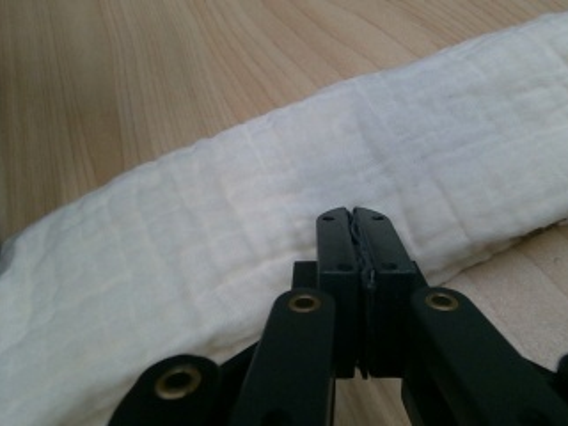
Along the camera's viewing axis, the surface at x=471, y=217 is 4.5 inches out.
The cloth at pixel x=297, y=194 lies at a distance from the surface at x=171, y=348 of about 2.0 inches.
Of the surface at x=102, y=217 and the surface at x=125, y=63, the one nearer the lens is the surface at x=102, y=217.
